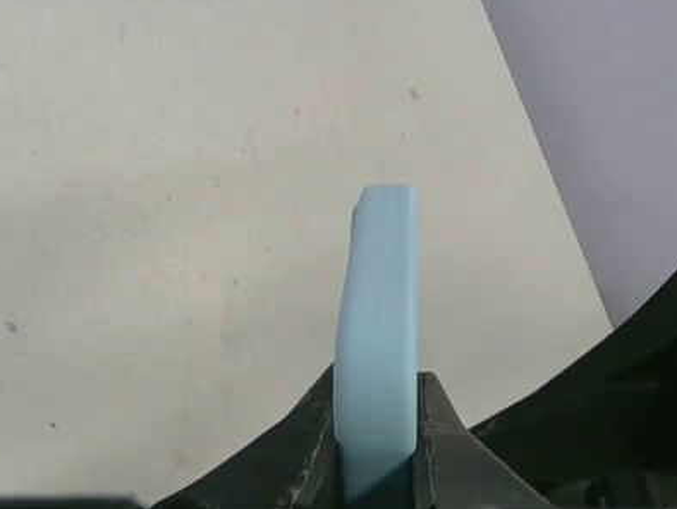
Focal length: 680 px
Query: nearer the camera? the spot at pixel (641, 429) or the spot at pixel (428, 325)
Tell me briefly.
Result: The spot at pixel (641, 429), by the look of it.
Query: I'm wondering how far the spot at pixel (428, 325) is from the spot at pixel (213, 18). (in metres) No need to be exact. Tell me briefly.
Result: Approximately 0.27 m.
Query: The spot at pixel (519, 344) is it farther from camera than the spot at pixel (115, 54)? Reply YES or NO.
Result: YES
Query: Is it the spot at pixel (370, 6) or the spot at pixel (213, 18) that's farther from the camera? Answer in a sentence.
Result: My answer is the spot at pixel (370, 6).
